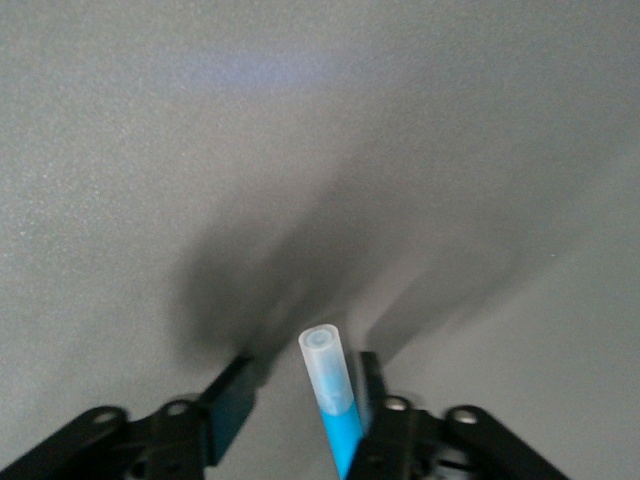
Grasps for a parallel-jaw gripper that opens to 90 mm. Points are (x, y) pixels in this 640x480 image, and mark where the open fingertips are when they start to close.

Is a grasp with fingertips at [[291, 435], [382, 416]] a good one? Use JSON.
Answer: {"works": true}

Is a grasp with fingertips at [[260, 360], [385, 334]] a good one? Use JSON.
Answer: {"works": false, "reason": "slips"}

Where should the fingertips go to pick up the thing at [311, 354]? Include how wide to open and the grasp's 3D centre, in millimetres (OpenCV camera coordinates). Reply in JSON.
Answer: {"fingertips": [[290, 409], [377, 380]], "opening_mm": 37, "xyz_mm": [5, 63, 157]}

